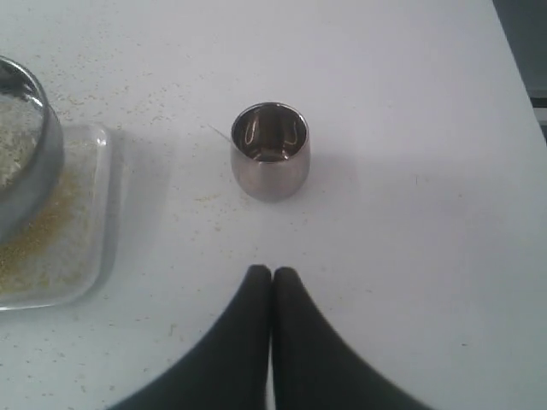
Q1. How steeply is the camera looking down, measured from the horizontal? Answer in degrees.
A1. 61°

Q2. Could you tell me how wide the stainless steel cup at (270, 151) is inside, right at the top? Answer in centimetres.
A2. 6.1 cm

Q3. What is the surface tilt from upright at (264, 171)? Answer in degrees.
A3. 0°

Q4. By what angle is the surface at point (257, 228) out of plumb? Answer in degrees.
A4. 90°

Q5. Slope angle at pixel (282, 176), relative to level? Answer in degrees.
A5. 89°

